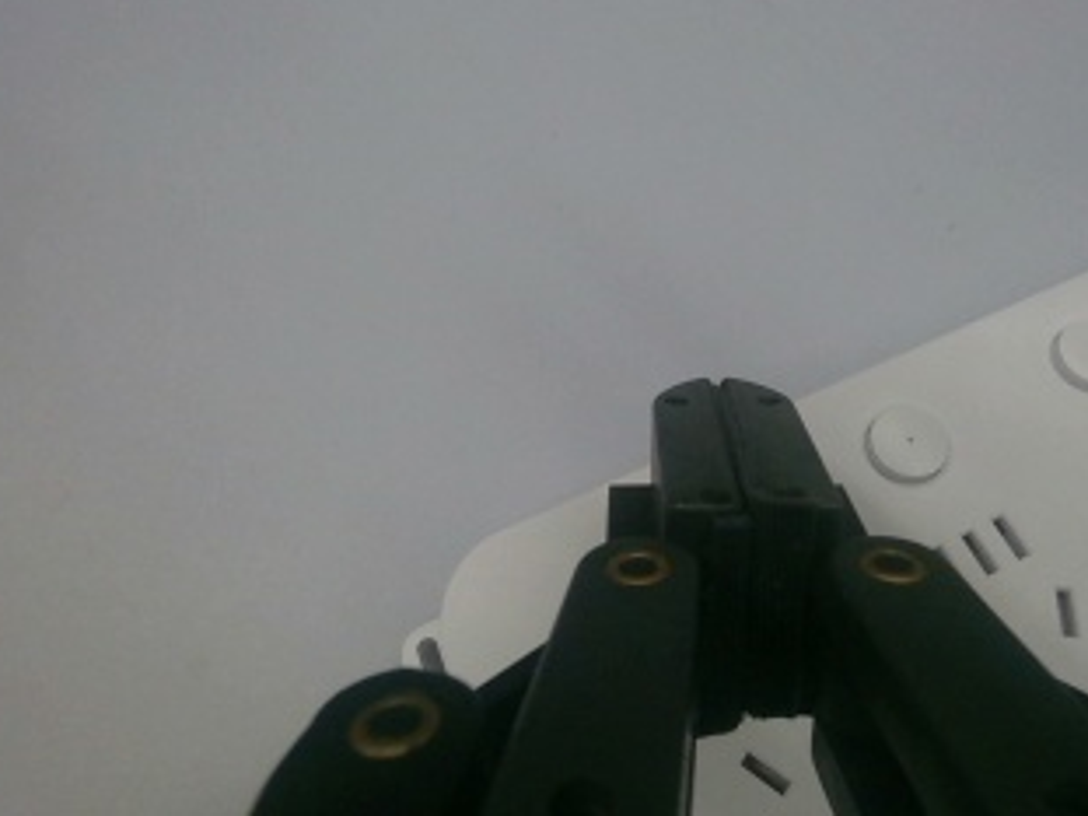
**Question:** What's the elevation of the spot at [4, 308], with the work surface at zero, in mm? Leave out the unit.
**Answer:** 0

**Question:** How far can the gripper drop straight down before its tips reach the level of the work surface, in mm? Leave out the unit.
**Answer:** 55

